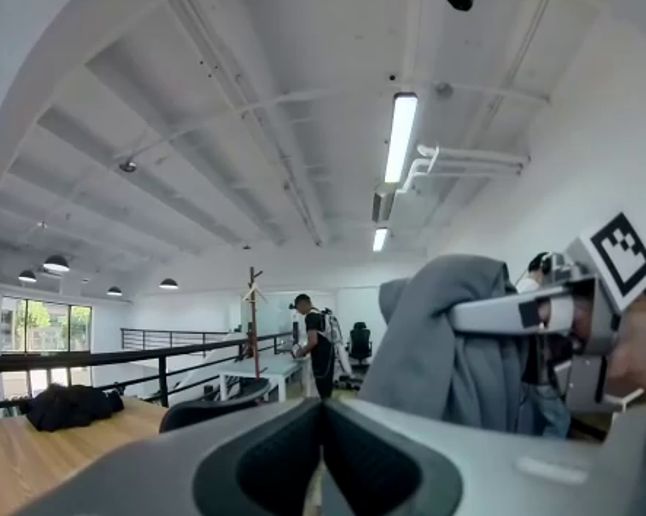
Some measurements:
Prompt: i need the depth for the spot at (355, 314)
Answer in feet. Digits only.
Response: 18.5

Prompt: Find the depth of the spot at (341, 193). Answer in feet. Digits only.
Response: 13.2

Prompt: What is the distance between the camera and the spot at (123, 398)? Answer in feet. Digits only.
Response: 3.0

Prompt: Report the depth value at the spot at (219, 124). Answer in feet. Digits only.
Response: 8.2

